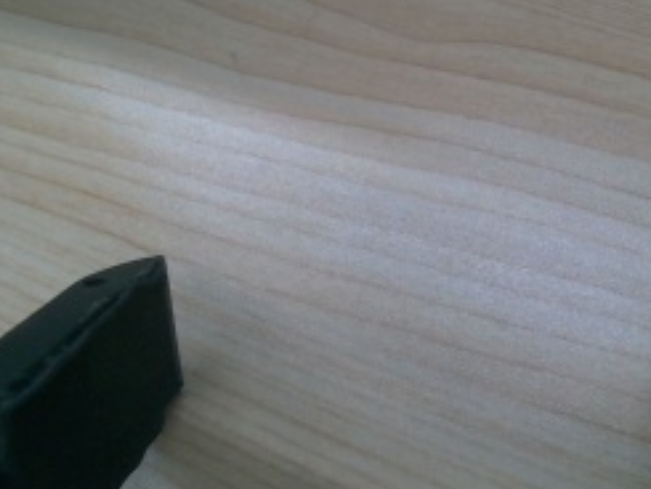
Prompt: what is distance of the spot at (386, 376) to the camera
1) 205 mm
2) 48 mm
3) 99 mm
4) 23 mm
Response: 3

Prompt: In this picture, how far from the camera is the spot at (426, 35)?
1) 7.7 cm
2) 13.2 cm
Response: 2

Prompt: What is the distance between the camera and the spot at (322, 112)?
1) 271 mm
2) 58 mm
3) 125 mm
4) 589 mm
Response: 3

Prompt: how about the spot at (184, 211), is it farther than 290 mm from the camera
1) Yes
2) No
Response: 2

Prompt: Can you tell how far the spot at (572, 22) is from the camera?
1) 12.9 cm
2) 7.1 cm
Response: 1

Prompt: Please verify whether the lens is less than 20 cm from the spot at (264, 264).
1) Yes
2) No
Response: 1

